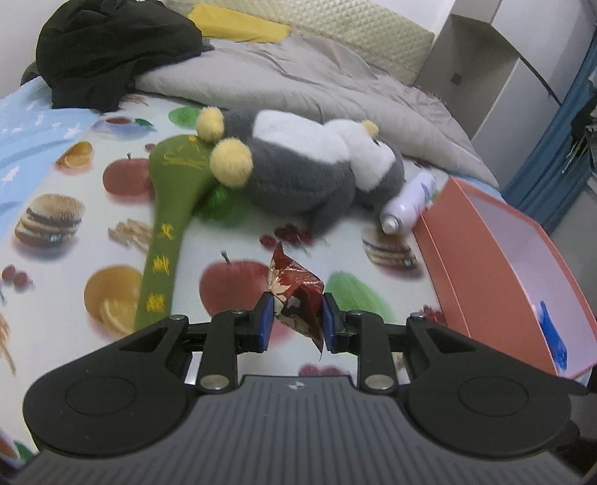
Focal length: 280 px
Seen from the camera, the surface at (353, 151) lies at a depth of 369 mm.
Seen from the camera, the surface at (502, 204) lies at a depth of 416 mm.
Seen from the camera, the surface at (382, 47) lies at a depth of 1530 mm.
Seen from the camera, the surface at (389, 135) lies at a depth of 626 mm.
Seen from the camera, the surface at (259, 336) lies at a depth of 96 mm.
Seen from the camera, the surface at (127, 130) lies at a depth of 384 mm.
